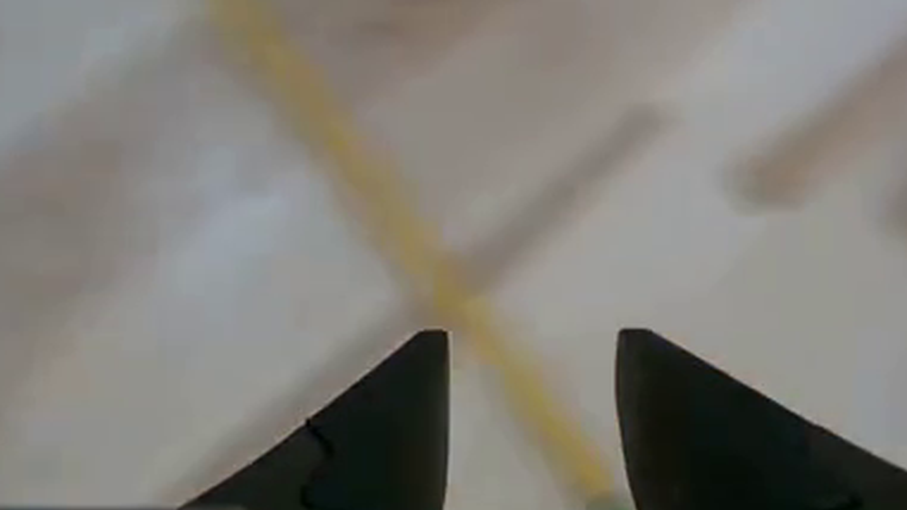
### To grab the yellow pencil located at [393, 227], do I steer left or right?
My answer: left.

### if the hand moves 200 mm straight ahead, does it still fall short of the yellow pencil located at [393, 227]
No

